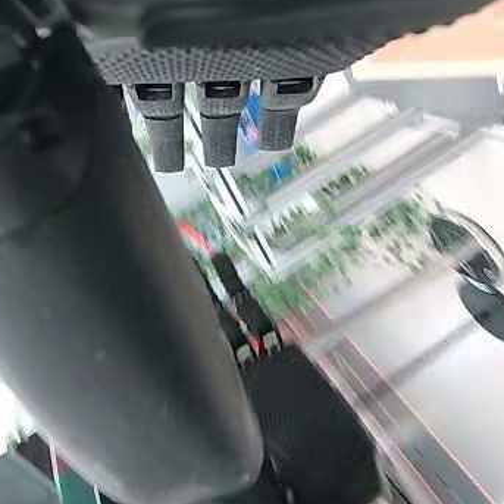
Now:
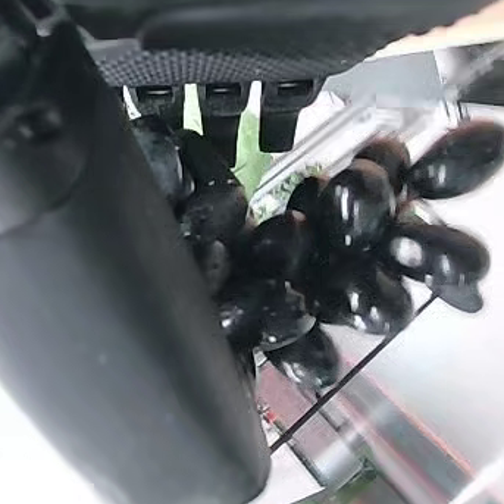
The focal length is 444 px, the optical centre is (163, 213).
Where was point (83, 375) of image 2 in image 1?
moved
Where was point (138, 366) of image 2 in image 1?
moved
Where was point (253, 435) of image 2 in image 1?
on the gripper
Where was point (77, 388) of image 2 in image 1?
moved
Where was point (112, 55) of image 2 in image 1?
on the gripper
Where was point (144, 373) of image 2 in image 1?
moved
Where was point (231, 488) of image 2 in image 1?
on the gripper
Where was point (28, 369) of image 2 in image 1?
on the gripper
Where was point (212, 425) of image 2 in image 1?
on the gripper
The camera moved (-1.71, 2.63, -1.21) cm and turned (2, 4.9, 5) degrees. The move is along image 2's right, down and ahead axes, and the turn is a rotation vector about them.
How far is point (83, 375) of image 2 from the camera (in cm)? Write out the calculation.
Match in image 1: it moved, so can't triangulate
Estimated depth ≈ 6.4 cm
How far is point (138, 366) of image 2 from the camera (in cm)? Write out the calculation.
Match in image 1: it moved, so can't triangulate
Estimated depth ≈ 6.5 cm
